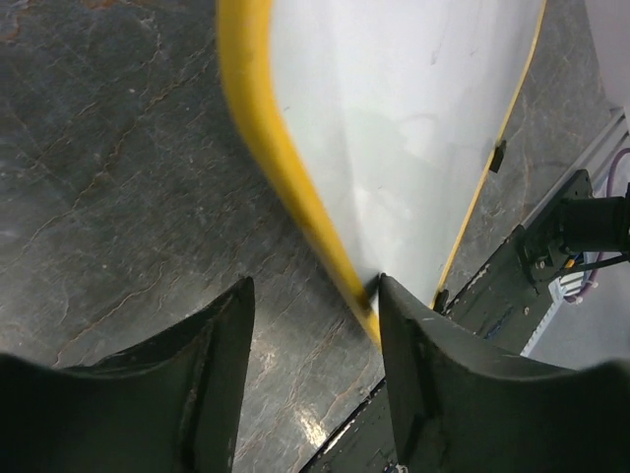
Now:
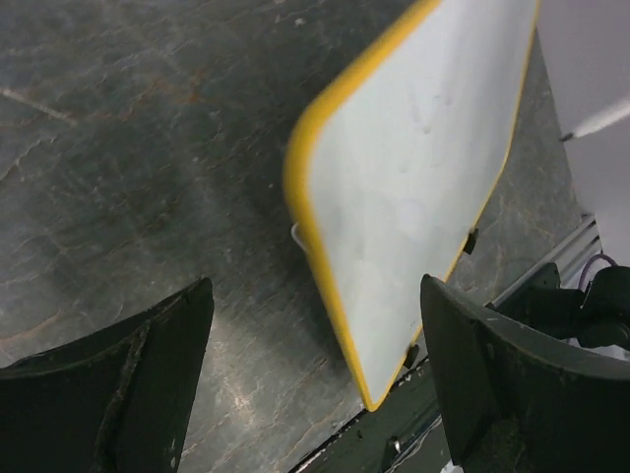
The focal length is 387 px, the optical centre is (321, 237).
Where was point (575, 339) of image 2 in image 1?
[618, 253]
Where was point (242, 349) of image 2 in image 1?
hidden
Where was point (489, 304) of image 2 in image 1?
[518, 228]
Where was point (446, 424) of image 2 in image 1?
on the gripper
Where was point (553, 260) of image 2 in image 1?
[583, 166]
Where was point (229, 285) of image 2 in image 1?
[209, 252]
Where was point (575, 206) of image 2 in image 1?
[603, 100]
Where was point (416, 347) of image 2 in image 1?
[446, 291]
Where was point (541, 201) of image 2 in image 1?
[568, 98]
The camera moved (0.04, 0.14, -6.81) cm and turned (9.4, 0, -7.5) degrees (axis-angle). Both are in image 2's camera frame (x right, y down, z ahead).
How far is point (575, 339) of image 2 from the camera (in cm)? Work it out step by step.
In image 1: (618, 253)
Lens distortion: small
Without the rotation = (618, 253) rotated by (-9.4, 0, 7.5) degrees = (618, 358)
Parallax in x = 618 - 575 = 43 px
Pixels from centre = 618 - 321 = 297 px
Depth = (focal length · move right - pixels from centre · move ahead) / parallax = (387 · 0.04 - 297 · (-6.81)) / 43 = (15.48 - (-2022.57)) / 43 = 2038.05 / 43 = 47.4 cm
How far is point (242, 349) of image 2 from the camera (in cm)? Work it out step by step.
In image 1: hidden, so can't triangulate
Depth by eye ≈ 29.0 cm
